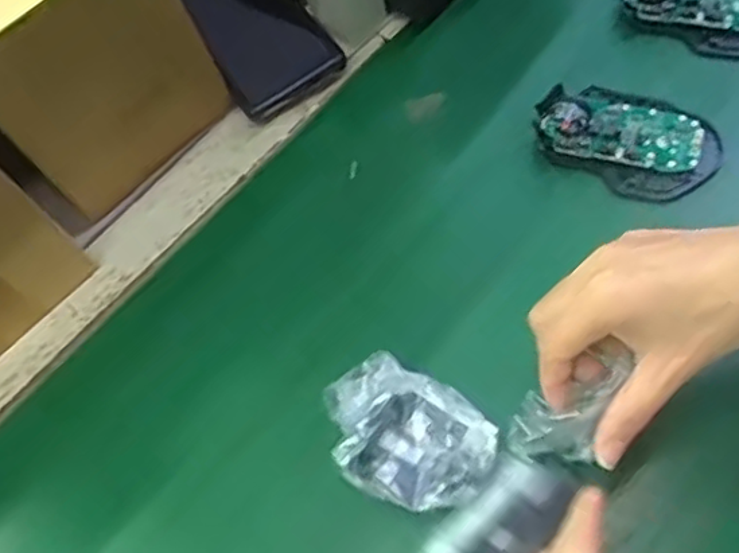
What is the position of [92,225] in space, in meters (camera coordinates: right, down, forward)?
(-0.177, -0.033, 0.537)

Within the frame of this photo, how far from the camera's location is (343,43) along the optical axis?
57.7 centimetres

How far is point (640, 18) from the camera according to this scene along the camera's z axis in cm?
55.8

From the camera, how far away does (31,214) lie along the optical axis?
47.0cm

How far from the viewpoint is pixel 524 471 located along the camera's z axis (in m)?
0.375

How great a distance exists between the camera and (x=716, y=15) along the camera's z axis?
1.799ft

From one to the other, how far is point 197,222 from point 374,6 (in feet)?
0.656

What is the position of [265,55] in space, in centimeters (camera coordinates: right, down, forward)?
(-9.7, -21.1, 77.9)

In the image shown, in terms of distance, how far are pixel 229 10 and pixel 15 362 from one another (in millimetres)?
398

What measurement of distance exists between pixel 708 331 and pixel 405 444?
16.2 centimetres

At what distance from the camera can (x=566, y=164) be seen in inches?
19.96

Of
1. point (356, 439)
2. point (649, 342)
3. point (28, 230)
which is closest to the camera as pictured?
point (649, 342)

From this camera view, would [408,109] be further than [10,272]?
Yes

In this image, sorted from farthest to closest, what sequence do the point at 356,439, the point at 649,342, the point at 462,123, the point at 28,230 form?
1. the point at 462,123
2. the point at 28,230
3. the point at 356,439
4. the point at 649,342

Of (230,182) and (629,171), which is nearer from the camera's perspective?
(629,171)

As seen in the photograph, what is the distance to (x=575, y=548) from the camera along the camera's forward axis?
0.326 metres

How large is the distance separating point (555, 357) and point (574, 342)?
0.49 inches

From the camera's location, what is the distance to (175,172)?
1.824ft

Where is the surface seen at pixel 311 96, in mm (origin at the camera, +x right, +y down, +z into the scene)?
(-39, -125, 560)

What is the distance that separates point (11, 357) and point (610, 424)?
14.11 inches

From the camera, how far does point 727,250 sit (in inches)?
13.31

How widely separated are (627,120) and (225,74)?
27.5cm
